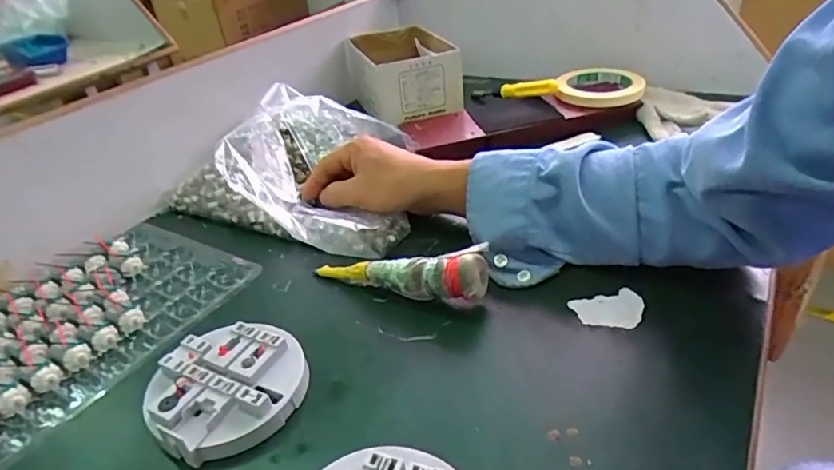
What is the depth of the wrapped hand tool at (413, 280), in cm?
42.2
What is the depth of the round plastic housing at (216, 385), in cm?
35.1
